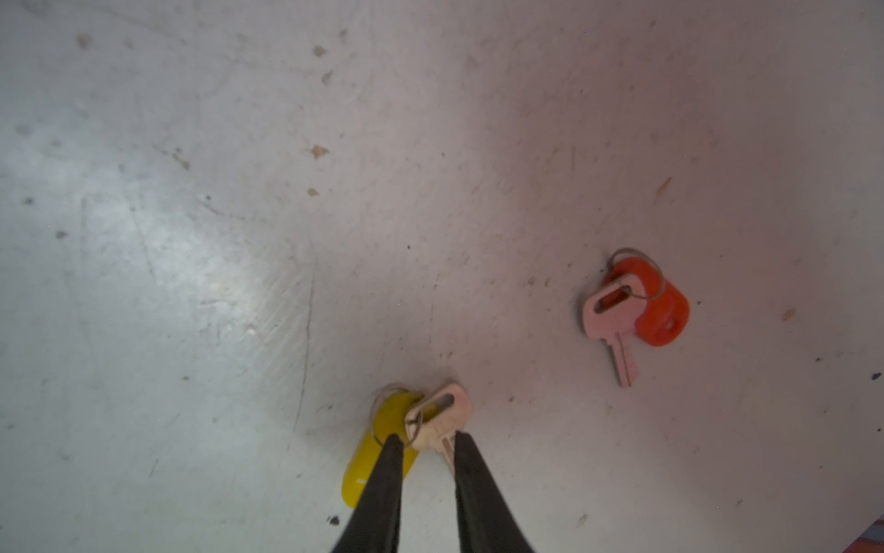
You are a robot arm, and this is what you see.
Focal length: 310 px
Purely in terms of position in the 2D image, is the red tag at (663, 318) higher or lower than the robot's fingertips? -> higher
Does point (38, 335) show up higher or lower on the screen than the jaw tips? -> higher
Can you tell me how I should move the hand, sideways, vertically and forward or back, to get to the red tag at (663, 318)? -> right: 97 millimetres, up: 18 millimetres, forward: 40 millimetres
